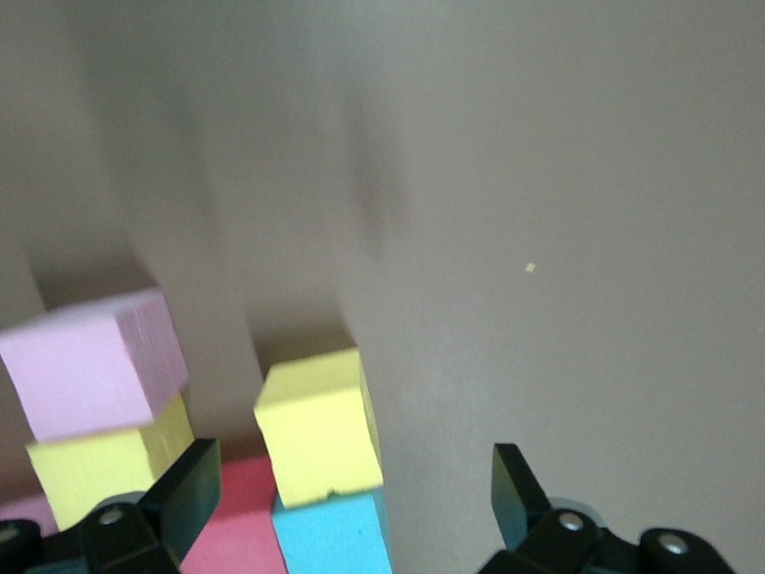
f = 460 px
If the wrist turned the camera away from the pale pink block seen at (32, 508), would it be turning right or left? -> Right
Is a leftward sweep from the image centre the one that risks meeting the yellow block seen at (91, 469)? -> Yes
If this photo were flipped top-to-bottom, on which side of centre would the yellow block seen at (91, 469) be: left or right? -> Left
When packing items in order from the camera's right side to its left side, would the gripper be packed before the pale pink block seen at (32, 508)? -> Yes
